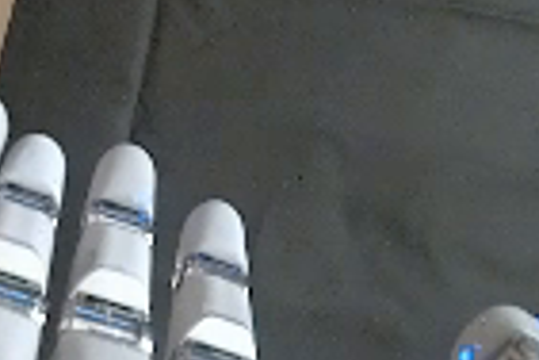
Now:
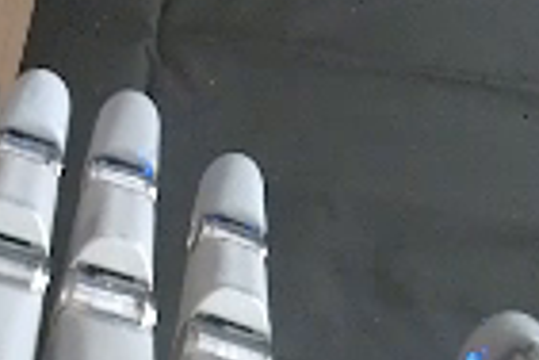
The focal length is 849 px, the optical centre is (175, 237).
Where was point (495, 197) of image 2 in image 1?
[521, 144]
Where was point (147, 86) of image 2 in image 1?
[154, 22]
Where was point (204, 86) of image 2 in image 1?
[216, 16]
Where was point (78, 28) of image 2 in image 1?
out of view
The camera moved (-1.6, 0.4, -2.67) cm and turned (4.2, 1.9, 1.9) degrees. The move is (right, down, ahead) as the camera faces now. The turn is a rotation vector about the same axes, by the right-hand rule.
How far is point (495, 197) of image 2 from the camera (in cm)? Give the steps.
In image 1: (521, 144)
Lens distortion: small, but non-square pixels can throw off triangulation
Depth ≈ 58.8 cm
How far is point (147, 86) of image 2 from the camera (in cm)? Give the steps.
In image 1: (154, 22)
Lens distortion: small, but non-square pixels can throw off triangulation
Depth ≈ 58.5 cm
